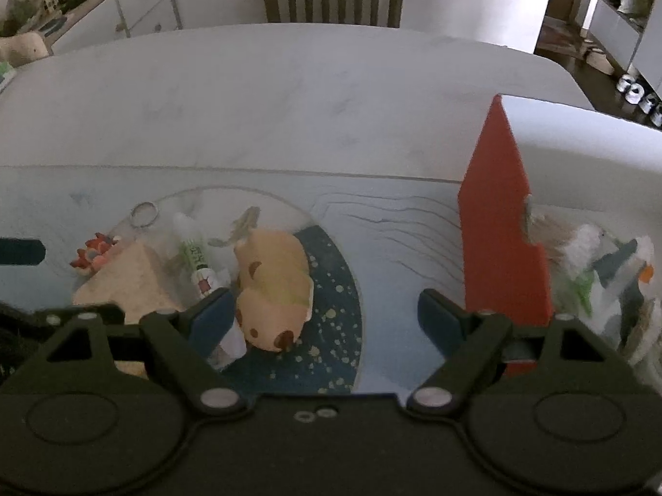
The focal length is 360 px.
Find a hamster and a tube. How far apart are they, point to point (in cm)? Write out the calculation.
Hamster: at (273, 286), depth ~ 20.7 cm
Tube: at (197, 259), depth ~ 24.9 cm
Gap across the image ~ 6.3 cm
Depth gap = 24.9 - 20.7 = 4.2 cm
Straight-line distance = sqrt(gap across the image**2 + depth gap**2) = sqrt(6.3**2 + 4.2**2) = 7.6 cm
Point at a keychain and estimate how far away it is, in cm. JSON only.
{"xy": [96, 252], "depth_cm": 25.5}
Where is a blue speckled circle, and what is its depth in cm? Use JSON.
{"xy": [336, 315], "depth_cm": 23.9}
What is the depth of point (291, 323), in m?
0.205
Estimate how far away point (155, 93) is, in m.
0.405
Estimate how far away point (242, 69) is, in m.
0.420
